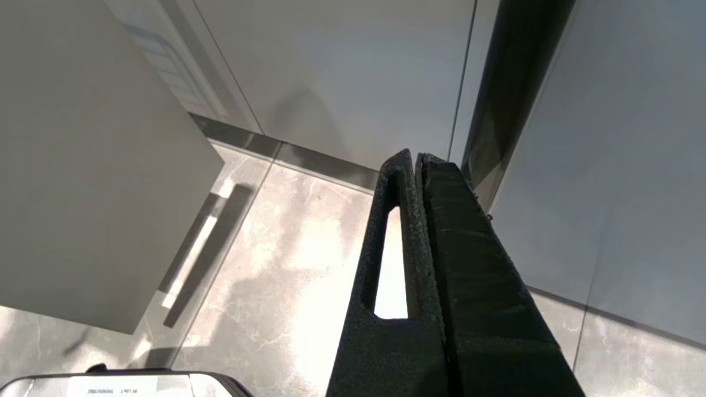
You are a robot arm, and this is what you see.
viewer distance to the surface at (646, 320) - 0.749m
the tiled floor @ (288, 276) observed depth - 0.854m
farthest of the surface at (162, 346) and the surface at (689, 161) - The surface at (162, 346)
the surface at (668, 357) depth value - 0.742m
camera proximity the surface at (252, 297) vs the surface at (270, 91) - The surface at (270, 91)
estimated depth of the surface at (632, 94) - 0.331m
